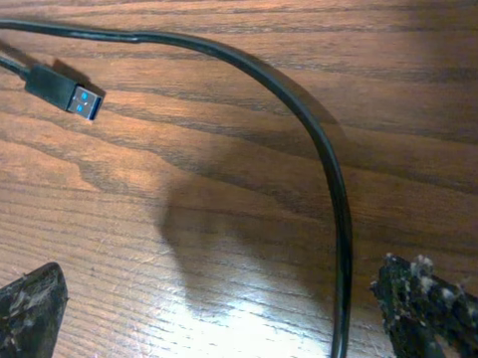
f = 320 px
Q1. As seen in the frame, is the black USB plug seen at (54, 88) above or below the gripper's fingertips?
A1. Above

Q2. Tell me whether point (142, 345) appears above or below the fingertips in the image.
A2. Below

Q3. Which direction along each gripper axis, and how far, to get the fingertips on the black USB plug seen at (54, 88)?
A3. 7.8 cm to the left, 4.6 cm up, 8.8 cm forward

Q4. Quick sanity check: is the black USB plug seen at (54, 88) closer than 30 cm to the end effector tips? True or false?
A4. True

